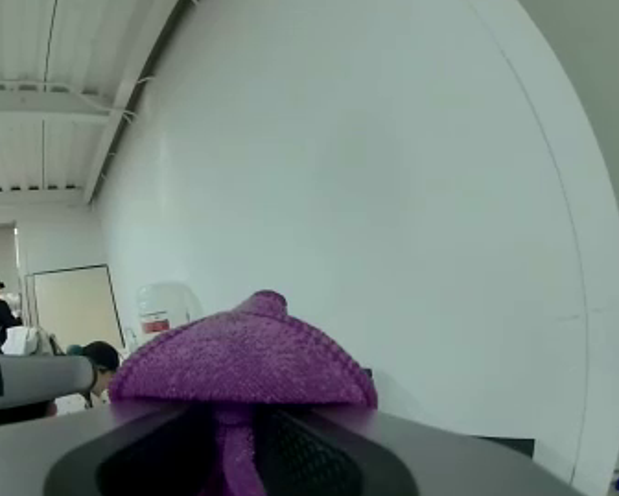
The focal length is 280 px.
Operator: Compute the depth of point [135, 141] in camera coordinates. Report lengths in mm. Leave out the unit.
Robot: 1849
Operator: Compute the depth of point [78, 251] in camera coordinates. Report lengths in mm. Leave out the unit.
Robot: 2767
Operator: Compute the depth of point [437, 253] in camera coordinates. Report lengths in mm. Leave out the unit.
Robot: 631
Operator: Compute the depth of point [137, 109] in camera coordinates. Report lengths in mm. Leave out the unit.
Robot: 1777
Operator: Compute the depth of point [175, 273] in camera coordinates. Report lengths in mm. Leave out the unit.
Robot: 1559
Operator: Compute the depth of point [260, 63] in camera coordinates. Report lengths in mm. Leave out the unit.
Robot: 905
